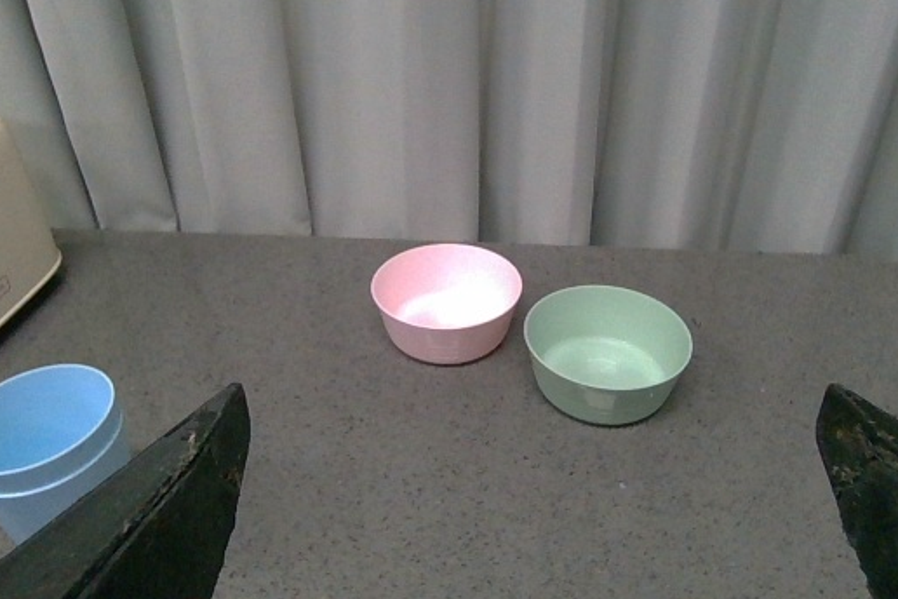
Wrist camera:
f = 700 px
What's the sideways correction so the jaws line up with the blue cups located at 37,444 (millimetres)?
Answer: 246 millimetres to the left
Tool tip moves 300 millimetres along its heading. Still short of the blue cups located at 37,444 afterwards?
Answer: Nope
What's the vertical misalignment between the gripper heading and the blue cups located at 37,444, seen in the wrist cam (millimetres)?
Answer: 218 millimetres down
